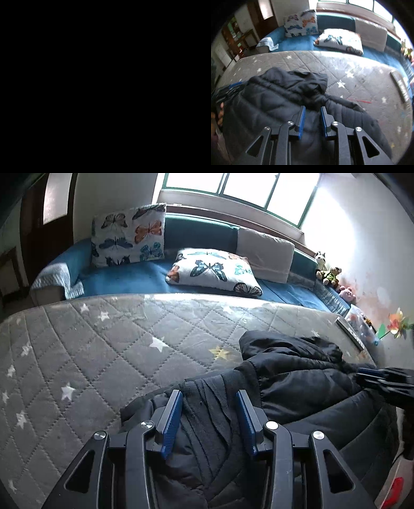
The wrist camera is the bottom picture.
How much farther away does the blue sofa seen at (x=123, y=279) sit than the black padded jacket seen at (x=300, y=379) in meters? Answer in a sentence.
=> The offset in depth of the blue sofa seen at (x=123, y=279) relative to the black padded jacket seen at (x=300, y=379) is 0.67 m.
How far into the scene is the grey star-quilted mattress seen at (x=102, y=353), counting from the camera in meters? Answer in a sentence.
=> As far as I can tell, the grey star-quilted mattress seen at (x=102, y=353) is 0.16 m from the camera.
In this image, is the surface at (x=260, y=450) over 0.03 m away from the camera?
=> Yes.
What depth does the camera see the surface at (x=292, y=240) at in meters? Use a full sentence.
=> The distance from the camera to the surface at (x=292, y=240) comes out to 1.63 m.
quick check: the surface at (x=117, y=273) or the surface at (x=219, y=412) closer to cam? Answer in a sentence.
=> Comparing the surface at (x=117, y=273) and the surface at (x=219, y=412), the smaller distance from the camera belongs to the surface at (x=219, y=412).
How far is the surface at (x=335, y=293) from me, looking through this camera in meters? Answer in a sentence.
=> The picture puts the surface at (x=335, y=293) at a depth of 1.36 m.
